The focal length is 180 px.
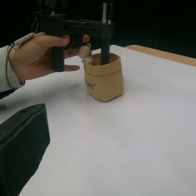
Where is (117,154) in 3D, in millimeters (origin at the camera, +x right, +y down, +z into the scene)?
(27, 76, 236)

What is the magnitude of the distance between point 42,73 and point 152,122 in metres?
0.24

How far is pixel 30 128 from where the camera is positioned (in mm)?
77

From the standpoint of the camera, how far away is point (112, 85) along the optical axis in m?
0.34

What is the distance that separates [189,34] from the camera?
1.42m

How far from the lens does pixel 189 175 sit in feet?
0.63

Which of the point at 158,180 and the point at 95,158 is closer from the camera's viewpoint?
the point at 158,180

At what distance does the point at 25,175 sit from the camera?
0.240ft

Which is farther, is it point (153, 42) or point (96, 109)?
point (153, 42)

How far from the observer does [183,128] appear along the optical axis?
256 millimetres

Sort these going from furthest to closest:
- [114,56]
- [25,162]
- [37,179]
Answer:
[114,56] > [37,179] > [25,162]

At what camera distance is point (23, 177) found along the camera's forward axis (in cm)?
7.2

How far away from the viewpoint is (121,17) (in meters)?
1.11

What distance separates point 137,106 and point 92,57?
131mm

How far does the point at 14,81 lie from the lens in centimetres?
35.7

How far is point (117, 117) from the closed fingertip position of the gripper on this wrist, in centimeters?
19.9

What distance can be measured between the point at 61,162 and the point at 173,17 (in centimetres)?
151.6

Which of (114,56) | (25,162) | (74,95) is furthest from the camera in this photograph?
(74,95)

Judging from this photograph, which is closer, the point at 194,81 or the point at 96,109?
the point at 96,109

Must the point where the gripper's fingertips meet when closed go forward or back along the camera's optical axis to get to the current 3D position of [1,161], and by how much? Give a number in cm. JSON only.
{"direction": "back", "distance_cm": 5.1}

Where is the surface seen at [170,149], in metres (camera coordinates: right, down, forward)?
(0.097, 0.068, 0.228)

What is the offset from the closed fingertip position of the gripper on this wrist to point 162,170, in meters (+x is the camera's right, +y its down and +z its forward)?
(0.055, 0.080, 0.093)

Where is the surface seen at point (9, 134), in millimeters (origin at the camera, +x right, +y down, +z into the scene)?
(-31, 13, 67)

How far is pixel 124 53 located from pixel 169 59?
15.3cm

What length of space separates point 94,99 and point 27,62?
14.5cm

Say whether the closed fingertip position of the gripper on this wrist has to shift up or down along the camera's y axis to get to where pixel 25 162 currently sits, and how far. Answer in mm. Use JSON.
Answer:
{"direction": "down", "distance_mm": 19}

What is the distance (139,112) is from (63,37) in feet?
0.63
